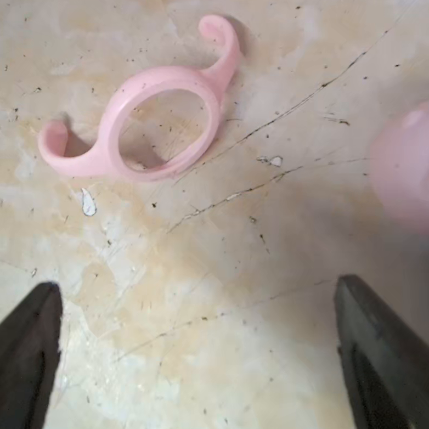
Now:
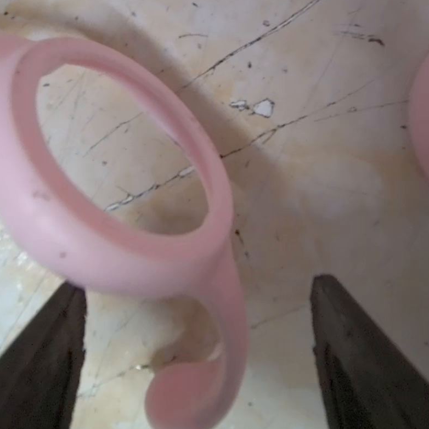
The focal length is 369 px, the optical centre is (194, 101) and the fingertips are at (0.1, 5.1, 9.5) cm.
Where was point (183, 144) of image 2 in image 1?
[228, 181]
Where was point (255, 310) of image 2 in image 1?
[272, 287]
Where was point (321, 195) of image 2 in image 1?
[313, 215]
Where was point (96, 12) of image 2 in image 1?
[181, 107]
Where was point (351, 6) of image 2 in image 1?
[327, 102]
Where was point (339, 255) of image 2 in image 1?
[326, 255]
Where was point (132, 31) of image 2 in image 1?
[201, 118]
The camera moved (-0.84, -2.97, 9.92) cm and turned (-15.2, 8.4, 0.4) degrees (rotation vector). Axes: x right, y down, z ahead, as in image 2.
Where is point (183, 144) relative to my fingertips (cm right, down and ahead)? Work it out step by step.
Match in image 1: (228, 181)
Lens distortion: small, but non-square pixels can throw off triangulation
Depth: about 12.5 cm
Right of the camera = (x - centre x) * depth / focal length = (183 - 194) * 12.5 / 369 = -0.4 cm
Down from the camera = (y - centre y) * depth / focal length = (144 - 101) * 12.5 / 369 = 1.5 cm
From the fingertips = (right, down, depth) - fingertips = (-0.4, 1.5, 12.5) - (0.1, 5.1, 9.5) = (-0.5, -3.6, 3.0) cm
Between the fingers? no
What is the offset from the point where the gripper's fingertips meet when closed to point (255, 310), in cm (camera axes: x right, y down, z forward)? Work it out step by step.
Match in image 1: (272, 287)
Lens distortion: small
With the camera's turn undone = (272, 287) rotated by (15.2, -8.4, -0.4) degrees = (213, 174)
Disparity in y = 174 - 310 = -136 px
Pixels from centre = 174 - 101 = 73 px
Depth = (focal length * move down - pixels from centre * move ahead) / disparity = (369 * (-2.97) - 73 * 9.92) / (-136) = (-1095.93 - 724.16) / (-136) = -1820.09 / (-136) = 13.4 cm
Right of the camera: about 2.2 cm
Down from the camera: about 7.1 cm
From the fingertips = (right, down, depth) - fingertips = (2.2, 7.1, 13.4) - (0.1, 5.1, 9.5) = (2.1, 2.0, 3.9) cm
Between the fingers? no
